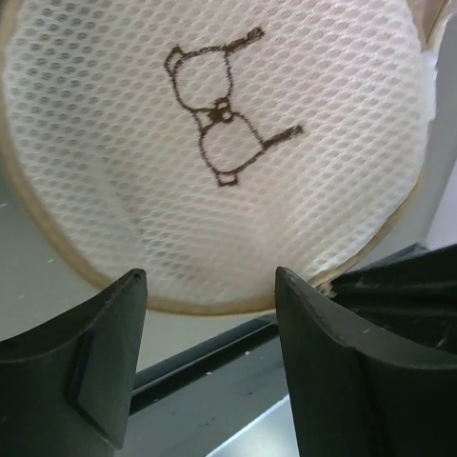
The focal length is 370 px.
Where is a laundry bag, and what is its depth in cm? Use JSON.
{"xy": [184, 191], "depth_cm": 15.1}
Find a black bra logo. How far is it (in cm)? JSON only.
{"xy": [221, 114], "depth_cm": 14.6}
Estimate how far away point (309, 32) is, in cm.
13.8
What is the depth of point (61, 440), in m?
0.07
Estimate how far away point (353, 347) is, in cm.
7.2
